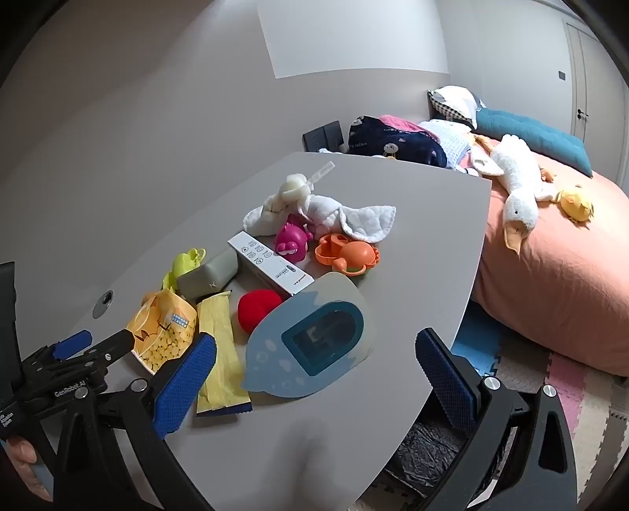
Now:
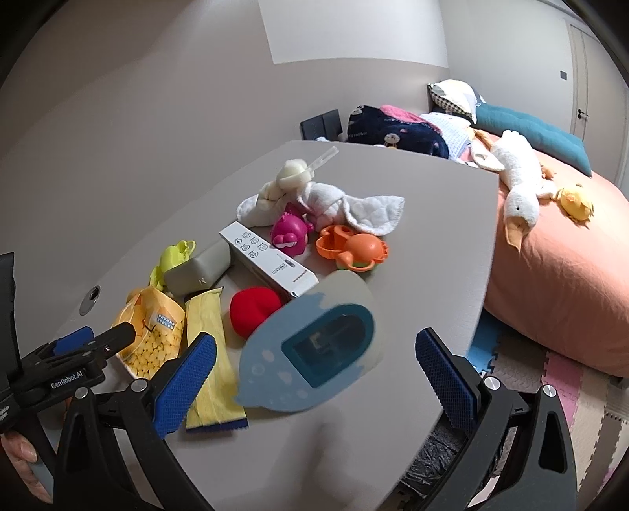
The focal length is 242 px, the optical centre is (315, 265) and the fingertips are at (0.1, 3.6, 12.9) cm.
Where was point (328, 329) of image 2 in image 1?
[322, 324]
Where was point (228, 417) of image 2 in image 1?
[234, 401]
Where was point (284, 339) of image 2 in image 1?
[283, 330]
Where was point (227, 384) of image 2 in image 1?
[234, 373]
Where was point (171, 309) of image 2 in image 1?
[185, 309]
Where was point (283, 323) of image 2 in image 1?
[283, 317]
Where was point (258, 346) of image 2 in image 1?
[261, 336]
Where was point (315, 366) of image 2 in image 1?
[312, 358]
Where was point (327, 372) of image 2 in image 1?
[323, 362]
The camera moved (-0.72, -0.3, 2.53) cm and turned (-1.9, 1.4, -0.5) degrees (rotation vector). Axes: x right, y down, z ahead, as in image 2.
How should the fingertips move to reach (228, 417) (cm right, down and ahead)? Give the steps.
Same point in image 1: (234, 401)
Lens distortion: too large to triangulate
Depth ≈ 12.6 cm
Right of the camera ≈ -5.6 cm
Down from the camera ≈ 9.8 cm
From the fingertips = (right, down, depth) - fingertips = (-5.6, 9.8, 12.6) - (0.1, 3.6, 12.9) = (-5.7, 6.2, -0.3) cm
Between the fingers? no
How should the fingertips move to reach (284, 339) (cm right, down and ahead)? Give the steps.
Same point in image 1: (283, 330)
Lens distortion: small
Corrected for the turn = (283, 330) rotated by (1.9, -1.4, 0.5) degrees = (277, 321)
Disparity in y = 321 - 339 = -18 px
Pixels from centre = 321 - 265 = 56 px
Depth = (focal length · move down - pixels from centre · move ahead) / disparity = (242 · (-0.3) - 56 · 2.53) / (-18) = (-72.6 - 141.68) / (-18) = -214.28 / (-18) = 11.9 cm
Right of the camera ≈ -1.6 cm
Down from the camera ≈ 3.8 cm
From the fingertips = (right, down, depth) - fingertips = (-1.6, 3.8, 11.9) - (0.1, 3.6, 12.9) = (-1.7, 0.2, -1.0) cm
Between the fingers? yes
